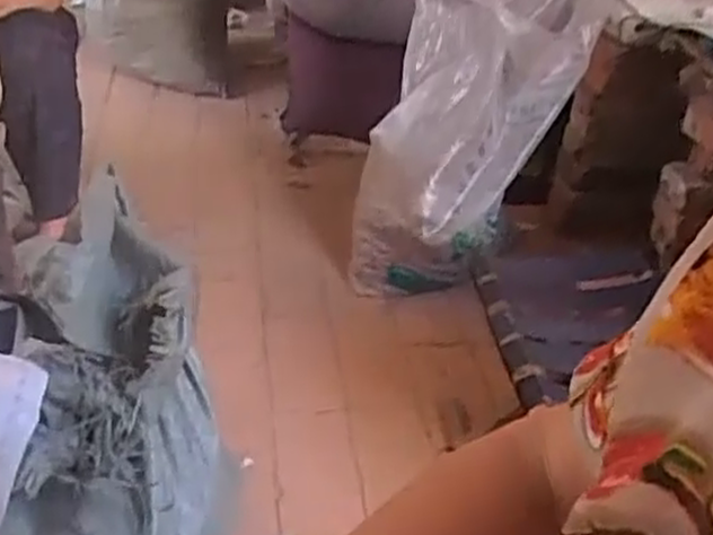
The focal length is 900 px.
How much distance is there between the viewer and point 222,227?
1.769 m

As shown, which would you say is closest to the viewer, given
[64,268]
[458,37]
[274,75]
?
[64,268]

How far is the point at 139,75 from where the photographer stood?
2.329 m

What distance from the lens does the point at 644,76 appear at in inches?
64.78

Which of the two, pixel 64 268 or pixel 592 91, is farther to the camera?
pixel 592 91

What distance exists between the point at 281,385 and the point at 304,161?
721mm

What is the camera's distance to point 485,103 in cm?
154.8

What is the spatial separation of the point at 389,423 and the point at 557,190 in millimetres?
729

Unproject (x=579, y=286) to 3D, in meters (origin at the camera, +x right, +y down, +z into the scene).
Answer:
(0.300, 0.025, 1.224)

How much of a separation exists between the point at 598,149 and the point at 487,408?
60.9 centimetres

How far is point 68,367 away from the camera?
71.9 cm

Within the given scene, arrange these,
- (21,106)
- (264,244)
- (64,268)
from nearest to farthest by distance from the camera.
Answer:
(64,268), (21,106), (264,244)

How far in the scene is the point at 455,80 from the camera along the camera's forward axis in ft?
5.061

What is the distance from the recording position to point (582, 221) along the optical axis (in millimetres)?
1793

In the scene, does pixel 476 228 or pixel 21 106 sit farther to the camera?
pixel 476 228

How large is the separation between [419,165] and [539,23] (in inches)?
12.29

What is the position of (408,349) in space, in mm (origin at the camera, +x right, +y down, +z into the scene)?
(87, 137, 1507)

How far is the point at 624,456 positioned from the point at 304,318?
1302 millimetres

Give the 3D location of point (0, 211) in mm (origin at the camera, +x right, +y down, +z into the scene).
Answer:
(-538, -84, 1359)

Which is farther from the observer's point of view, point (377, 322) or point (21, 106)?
point (377, 322)

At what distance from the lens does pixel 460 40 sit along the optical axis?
1.543 meters

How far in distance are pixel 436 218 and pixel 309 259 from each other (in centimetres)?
28.5

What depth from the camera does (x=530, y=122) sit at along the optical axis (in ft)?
5.370
